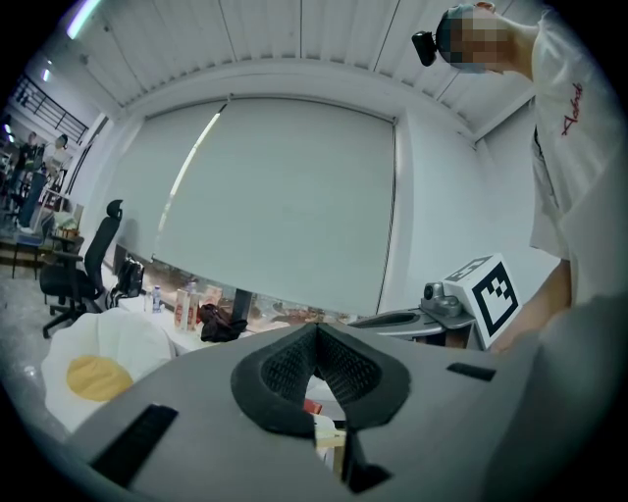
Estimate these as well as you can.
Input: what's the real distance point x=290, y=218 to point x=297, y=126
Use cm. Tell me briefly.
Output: A string stretched from point x=290, y=218 to point x=297, y=126 would measure 83.5 cm.
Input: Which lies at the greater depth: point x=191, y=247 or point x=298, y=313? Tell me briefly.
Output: Of point x=191, y=247 and point x=298, y=313, the more remote from the camera is point x=298, y=313.
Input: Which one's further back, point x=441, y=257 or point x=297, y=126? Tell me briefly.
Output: Comparing point x=297, y=126 and point x=441, y=257, the more distant object is point x=297, y=126.
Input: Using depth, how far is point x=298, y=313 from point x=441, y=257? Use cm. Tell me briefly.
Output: Going straight from point x=298, y=313 to point x=441, y=257 covers 110.9 cm.
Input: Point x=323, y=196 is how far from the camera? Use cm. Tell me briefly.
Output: From where the picture was taken, point x=323, y=196 is about 96.6 cm away.
